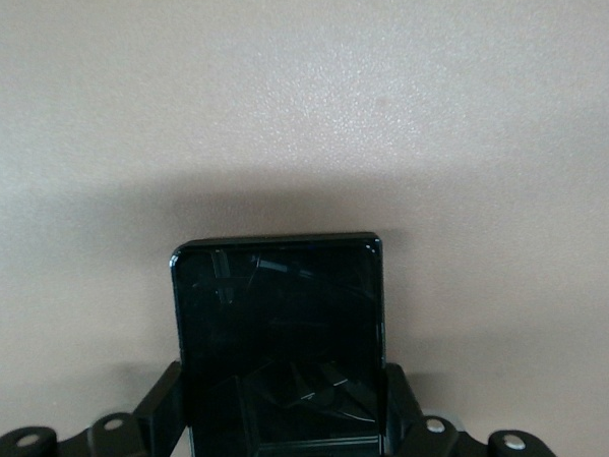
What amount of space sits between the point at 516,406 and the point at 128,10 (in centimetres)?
19.7

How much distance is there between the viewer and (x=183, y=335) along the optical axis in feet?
0.443

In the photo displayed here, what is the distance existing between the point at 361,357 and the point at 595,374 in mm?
90

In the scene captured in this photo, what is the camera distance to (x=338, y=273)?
129 mm

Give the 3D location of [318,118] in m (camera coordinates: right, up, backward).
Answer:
(0.005, 0.037, -0.133)

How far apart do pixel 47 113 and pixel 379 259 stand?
0.405 ft

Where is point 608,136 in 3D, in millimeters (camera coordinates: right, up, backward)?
(103, 31, -131)

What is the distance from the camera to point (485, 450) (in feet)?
0.340

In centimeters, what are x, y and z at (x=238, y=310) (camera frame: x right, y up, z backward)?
(-2.2, -2.8, -13.2)

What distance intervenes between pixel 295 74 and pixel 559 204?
0.101m

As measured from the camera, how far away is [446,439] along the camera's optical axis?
10.2 centimetres

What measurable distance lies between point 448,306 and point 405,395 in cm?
3.6

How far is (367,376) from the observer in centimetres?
13.4

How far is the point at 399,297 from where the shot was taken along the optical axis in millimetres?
142

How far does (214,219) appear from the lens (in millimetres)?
140

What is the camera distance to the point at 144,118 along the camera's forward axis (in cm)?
13.5

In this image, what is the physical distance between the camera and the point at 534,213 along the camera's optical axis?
13.6 centimetres

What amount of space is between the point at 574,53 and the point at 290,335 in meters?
0.132
